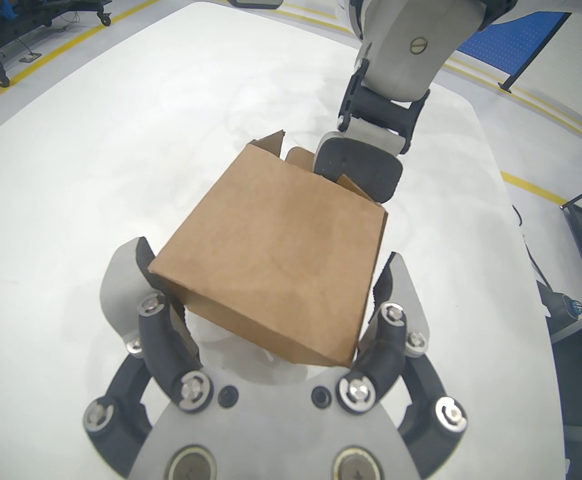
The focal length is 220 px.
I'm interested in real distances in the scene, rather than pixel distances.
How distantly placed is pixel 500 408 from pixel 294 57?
0.50 metres

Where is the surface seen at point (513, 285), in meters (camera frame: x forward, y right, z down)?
(0.213, 0.250, 0.044)

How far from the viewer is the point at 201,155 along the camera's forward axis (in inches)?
8.32

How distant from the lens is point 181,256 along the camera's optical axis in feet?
0.28

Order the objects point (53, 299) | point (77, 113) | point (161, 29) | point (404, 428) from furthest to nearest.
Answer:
1. point (161, 29)
2. point (77, 113)
3. point (53, 299)
4. point (404, 428)

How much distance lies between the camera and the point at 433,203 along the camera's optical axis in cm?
24.5

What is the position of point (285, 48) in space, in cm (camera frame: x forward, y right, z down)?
(35.2, 1.3, -32.9)

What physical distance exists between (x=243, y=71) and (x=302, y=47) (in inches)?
6.08

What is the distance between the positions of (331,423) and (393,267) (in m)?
0.08

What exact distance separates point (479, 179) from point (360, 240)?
316 millimetres

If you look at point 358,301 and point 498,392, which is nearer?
point 358,301

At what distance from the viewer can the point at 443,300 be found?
0.19m

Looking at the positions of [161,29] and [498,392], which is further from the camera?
[161,29]

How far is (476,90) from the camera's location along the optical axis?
1.91 metres

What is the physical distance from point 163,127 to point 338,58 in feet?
1.12

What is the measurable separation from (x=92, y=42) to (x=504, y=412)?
2530mm

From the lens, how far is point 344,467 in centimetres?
4.5

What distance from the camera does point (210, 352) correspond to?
0.14 metres

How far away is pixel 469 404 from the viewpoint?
0.15 metres

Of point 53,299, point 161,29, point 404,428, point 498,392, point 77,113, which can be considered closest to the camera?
point 404,428

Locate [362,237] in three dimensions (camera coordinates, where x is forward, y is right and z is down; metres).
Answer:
(0.107, 0.041, -0.003)

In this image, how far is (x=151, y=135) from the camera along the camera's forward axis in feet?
0.70

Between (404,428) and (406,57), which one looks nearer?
(404,428)
